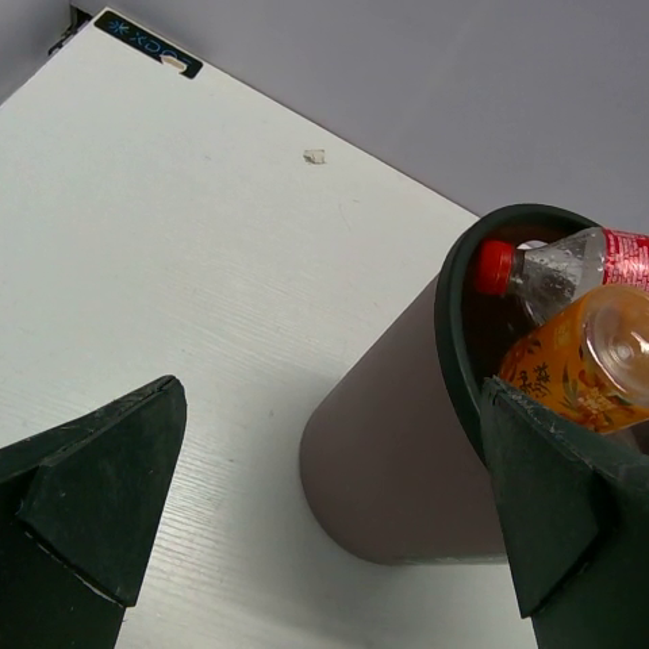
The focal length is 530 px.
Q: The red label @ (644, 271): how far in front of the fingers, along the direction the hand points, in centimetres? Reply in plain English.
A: 10.9 centimetres or so.
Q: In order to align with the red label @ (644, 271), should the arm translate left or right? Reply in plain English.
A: It's right for the red label @ (644, 271).
